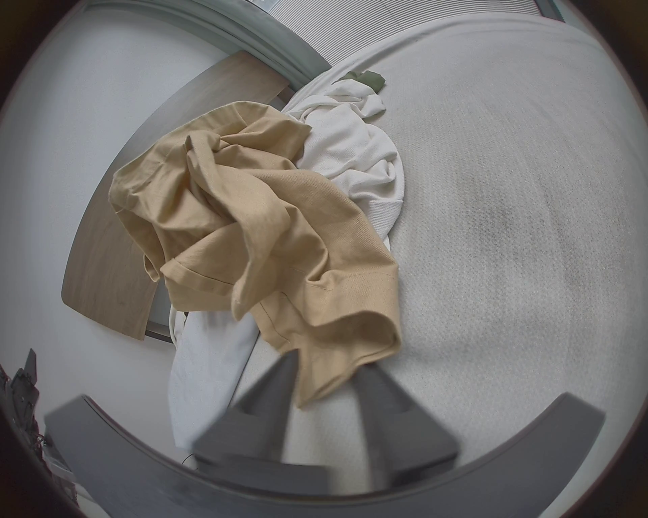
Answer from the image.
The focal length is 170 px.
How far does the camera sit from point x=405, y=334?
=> 70 mm
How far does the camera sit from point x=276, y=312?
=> 116 mm
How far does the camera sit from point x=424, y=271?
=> 75 mm
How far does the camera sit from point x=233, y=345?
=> 142 mm
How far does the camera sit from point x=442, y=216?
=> 77 mm
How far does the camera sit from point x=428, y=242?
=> 78 mm
